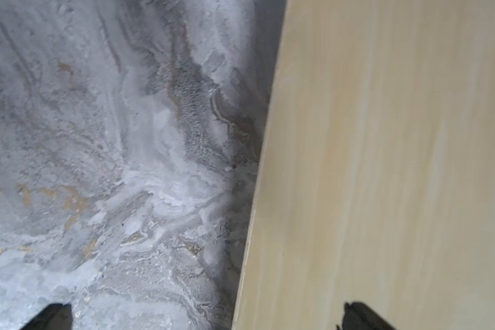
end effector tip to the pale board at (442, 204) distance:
5.2 in
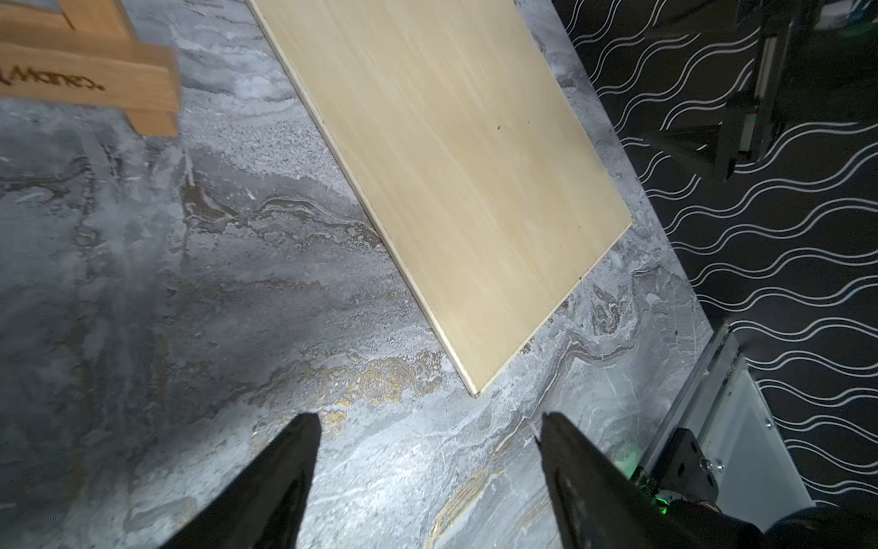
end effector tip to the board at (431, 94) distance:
10.4 in
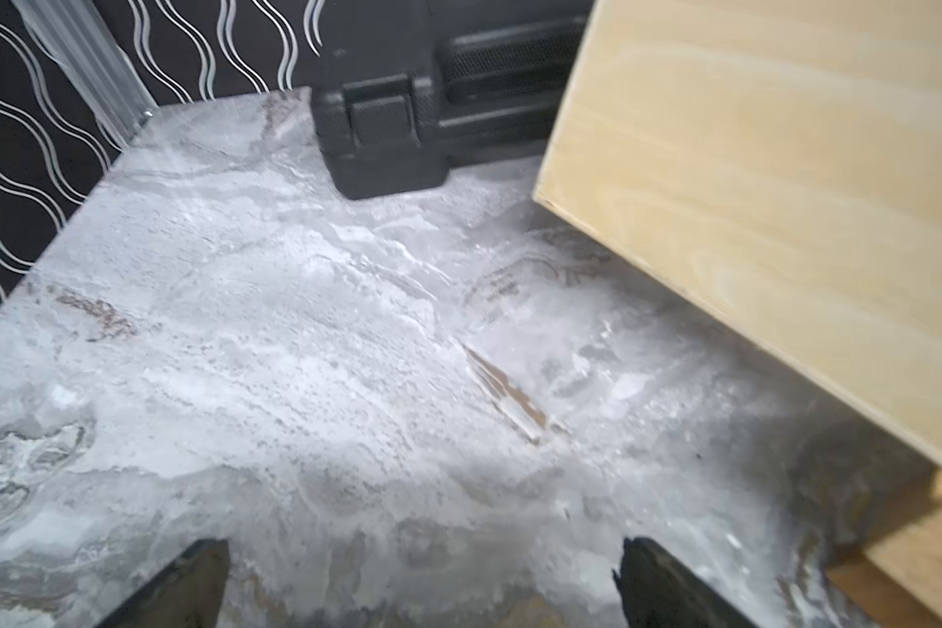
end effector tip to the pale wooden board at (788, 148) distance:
4.9 in
